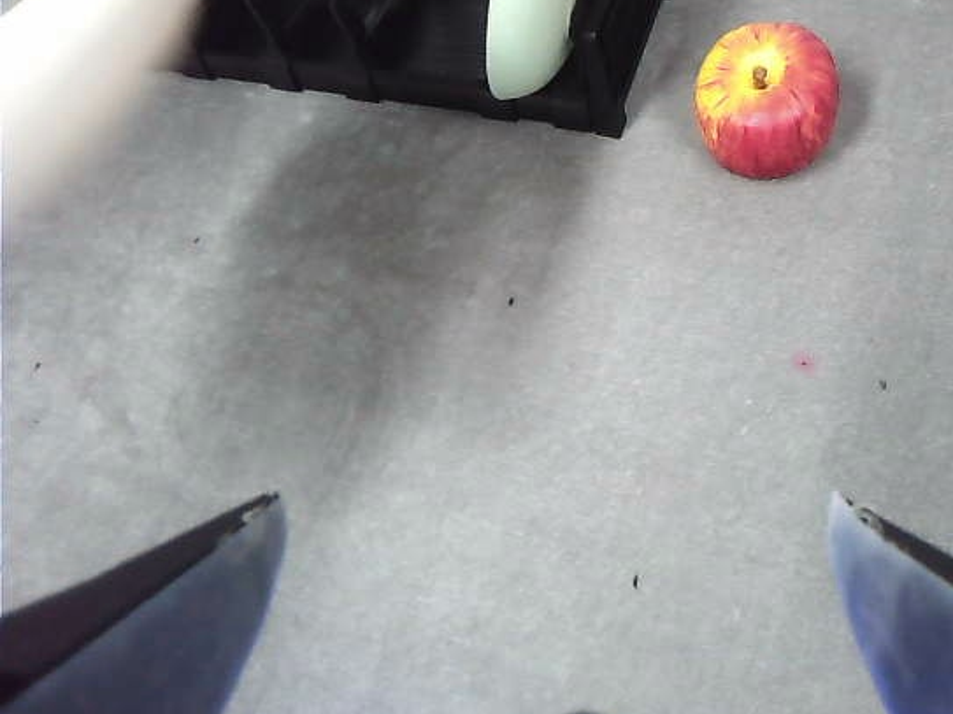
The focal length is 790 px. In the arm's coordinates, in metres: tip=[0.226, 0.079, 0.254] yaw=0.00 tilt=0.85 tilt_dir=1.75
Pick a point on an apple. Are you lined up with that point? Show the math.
Apple: at (766, 88)
Going straight down, the gripper lands at: (679, 662)
Gap right in the picture ~ 0.060 m
Gap up in the picture ~ 0.250 m
Picture right, in the arm's axes = (cos(yaw), sin(yaw)) = (cos(0.00), sin(0.00)) = (1.000, 0.000)
Picture up, in the arm's axes = (-sin(yaw), cos(yaw)) = (0.000, 1.000)
Move = gap right * picture right + gap up * picture up = 0.060 * (1.000, 0.000) + 0.250 * (0.000, 1.000) = (0.060, 0.250) m
Target = tip + move = (0.226, 0.079) + (0.060, 0.250) = (0.286, 0.329) m
Distance to move = sqrt(0.060**2 + 0.250**2) = 0.257 m
Lined up (within 0.02 m)? 0.257 >= 0.02, so no
